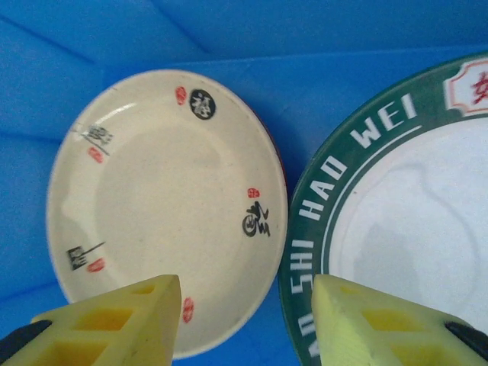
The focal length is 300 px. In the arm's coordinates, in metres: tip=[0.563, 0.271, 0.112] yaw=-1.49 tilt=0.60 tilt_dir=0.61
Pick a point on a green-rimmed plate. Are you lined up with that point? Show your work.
Green-rimmed plate: pixel (389, 210)
Going straight down, the gripper lands at: (276, 262)
Offset right in the picture: about 0.049 m
Offset up in the picture: about 0.023 m
Picture right, in the arm's axes = (cos(yaw), sin(yaw)) = (cos(-1.49), sin(-1.49)) = (0.081, -0.997)
Picture up, in the arm's axes = (-sin(yaw), cos(yaw)) = (0.997, 0.081)
Move = offset right * picture right + offset up * picture up = 0.049 * (0.081, -0.997) + 0.023 * (0.997, 0.081) = (0.027, -0.047) m
Target = tip + move = (0.563, 0.271) + (0.027, -0.047) = (0.590, 0.224) m
Length of the move = sqrt(0.027^2 + (-0.047)^2) = 0.054 m
Lined up (within 0.02 m)? 0.054 >= 0.02, so no
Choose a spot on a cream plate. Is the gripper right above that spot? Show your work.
Cream plate: pixel (166, 184)
Going straight down, the gripper lands at: (276, 262)
Offset right in the picture: about -0.067 m
Offset up in the picture: about 0.036 m
Picture right, in the arm's axes = (cos(yaw), sin(yaw)) = (cos(-1.49), sin(-1.49)) = (0.081, -0.997)
Picture up, in the arm's axes = (-sin(yaw), cos(yaw)) = (0.997, 0.081)
Move = offset right * picture right + offset up * picture up = -0.067 * (0.081, -0.997) + 0.036 * (0.997, 0.081) = (0.030, 0.070) m
Target = tip + move = (0.563, 0.271) + (0.030, 0.070) = (0.593, 0.341) m
Length of the move = sqrt(0.030^2 + 0.070^2) = 0.076 m
Lined up (within 0.02 m)? 0.076 >= 0.02, so no
